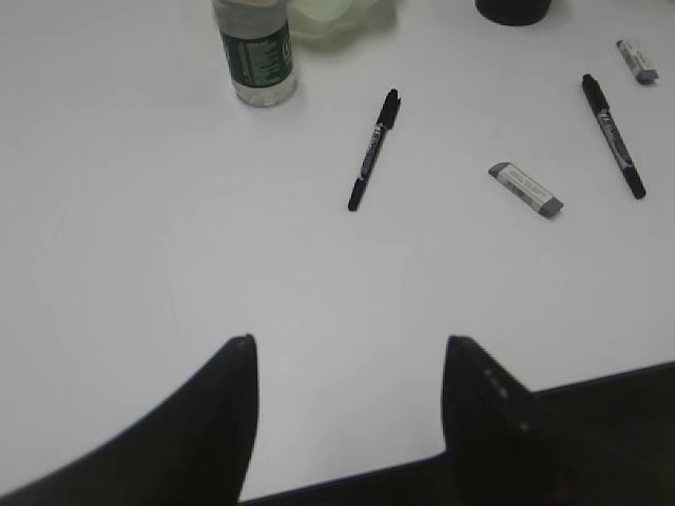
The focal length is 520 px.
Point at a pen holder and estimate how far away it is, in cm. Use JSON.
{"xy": [509, 16], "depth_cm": 54.4}
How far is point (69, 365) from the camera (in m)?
0.359
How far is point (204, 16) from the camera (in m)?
0.570
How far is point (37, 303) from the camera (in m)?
0.385
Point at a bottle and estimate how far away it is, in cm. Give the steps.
Location: (254, 25)
Edges: (227, 54), (290, 47)
Apparent size = √((290 − 227)² + (54 − 47)²) = 63 px
Physical size ≈ 5.4 cm
Depth = focal length × physical size / apparent size = 520 × 5.4 / 63 = 44.6 cm
